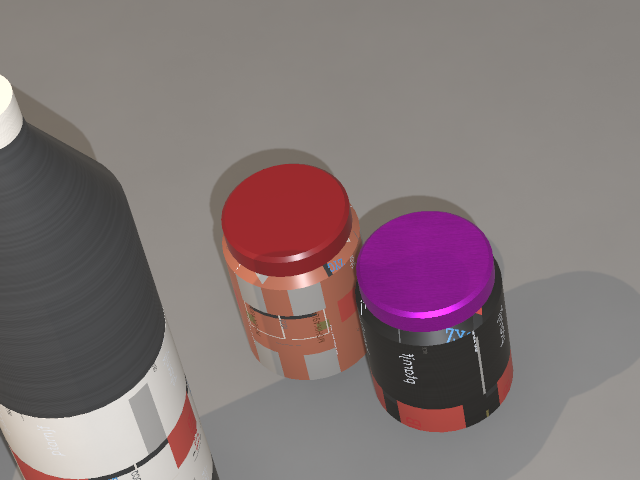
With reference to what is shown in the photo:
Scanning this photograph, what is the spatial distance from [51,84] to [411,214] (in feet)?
1.068

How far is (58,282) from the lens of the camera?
0.845m

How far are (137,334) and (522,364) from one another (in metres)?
0.260

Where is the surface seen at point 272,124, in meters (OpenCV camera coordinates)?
(-0.028, -0.067, 1.214)

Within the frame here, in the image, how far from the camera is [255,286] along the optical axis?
103.3 cm

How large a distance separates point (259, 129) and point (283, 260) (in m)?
0.212

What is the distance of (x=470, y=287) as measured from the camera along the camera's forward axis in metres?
0.990

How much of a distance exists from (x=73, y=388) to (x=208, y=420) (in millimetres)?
203

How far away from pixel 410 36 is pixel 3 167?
1.526ft

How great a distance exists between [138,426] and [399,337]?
14.3 centimetres

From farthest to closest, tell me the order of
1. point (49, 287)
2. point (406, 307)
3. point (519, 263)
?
point (519, 263) > point (406, 307) > point (49, 287)

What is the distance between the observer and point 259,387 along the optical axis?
1.094 metres

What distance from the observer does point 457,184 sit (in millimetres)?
1164

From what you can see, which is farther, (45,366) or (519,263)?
(519,263)

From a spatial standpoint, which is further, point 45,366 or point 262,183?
point 262,183

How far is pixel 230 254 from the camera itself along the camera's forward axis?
104.3cm

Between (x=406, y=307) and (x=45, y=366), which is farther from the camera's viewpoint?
(x=406, y=307)

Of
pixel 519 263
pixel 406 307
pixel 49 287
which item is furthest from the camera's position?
pixel 519 263

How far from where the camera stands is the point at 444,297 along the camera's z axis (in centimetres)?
98.8

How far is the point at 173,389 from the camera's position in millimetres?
944

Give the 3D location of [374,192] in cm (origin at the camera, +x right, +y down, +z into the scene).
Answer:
(3.1, -2.7, 116.9)

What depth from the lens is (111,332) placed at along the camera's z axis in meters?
0.879

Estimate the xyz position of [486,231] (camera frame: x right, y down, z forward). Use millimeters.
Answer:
(91, -5, 1139)
